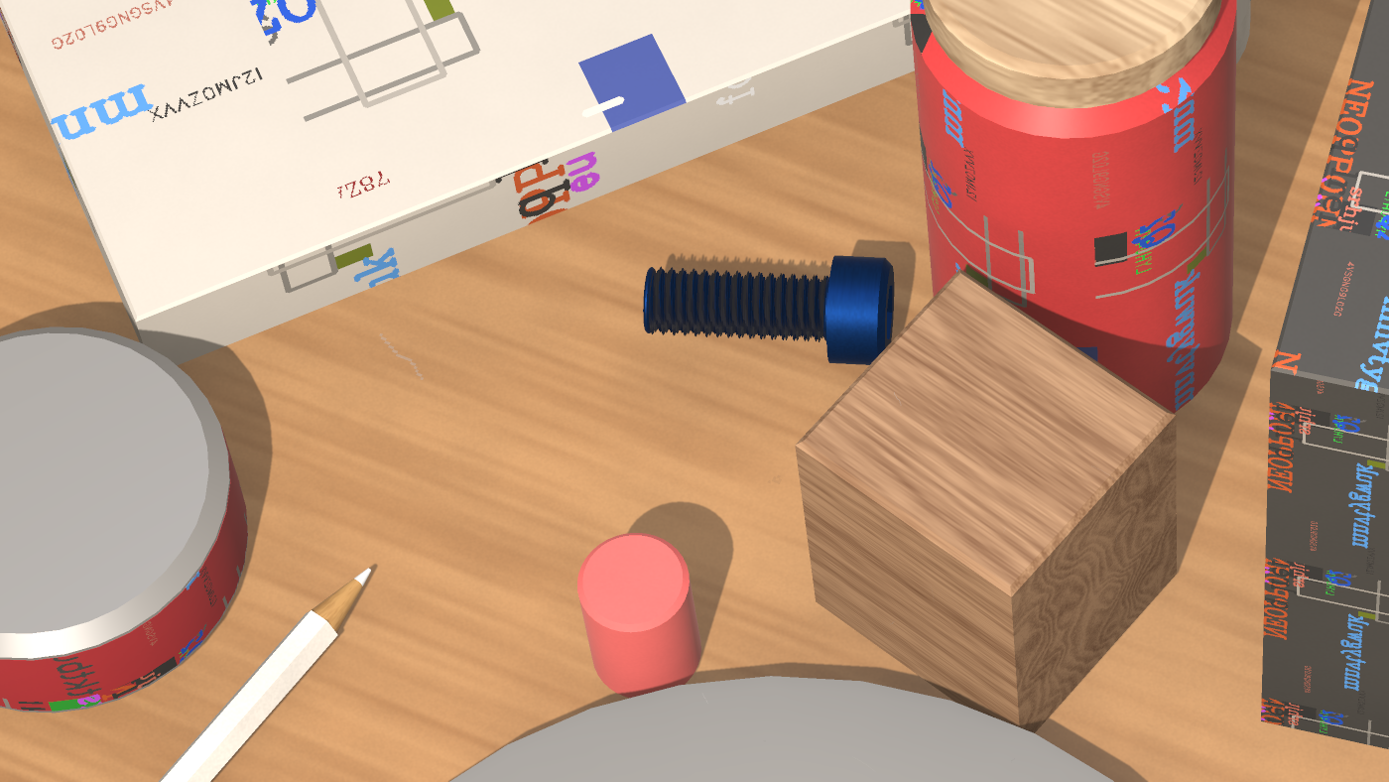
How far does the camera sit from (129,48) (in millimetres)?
1239

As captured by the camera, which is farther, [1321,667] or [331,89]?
[331,89]

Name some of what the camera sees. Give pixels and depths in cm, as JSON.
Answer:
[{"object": "block", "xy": [990, 505], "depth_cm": 110.3}, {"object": "cylinder", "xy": [639, 614], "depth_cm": 114.1}]

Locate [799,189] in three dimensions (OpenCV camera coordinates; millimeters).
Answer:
(25, -48, 1235)

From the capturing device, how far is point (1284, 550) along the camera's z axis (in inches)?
42.65

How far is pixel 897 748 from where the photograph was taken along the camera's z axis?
3.757 feet

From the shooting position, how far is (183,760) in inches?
45.76

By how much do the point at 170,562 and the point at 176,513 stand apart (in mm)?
12

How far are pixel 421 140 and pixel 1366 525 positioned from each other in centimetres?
26.8

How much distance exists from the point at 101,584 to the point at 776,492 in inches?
6.13

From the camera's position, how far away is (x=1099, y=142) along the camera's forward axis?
108.0cm

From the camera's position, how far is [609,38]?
122.9 centimetres

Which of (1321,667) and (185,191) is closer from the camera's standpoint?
(1321,667)

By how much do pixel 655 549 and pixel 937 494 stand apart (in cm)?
7.5

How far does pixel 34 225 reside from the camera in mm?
1247

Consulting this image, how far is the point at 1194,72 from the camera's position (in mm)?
1081

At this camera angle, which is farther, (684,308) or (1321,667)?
(684,308)

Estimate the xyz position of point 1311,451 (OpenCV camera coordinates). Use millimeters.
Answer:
(123, 12, 1044)
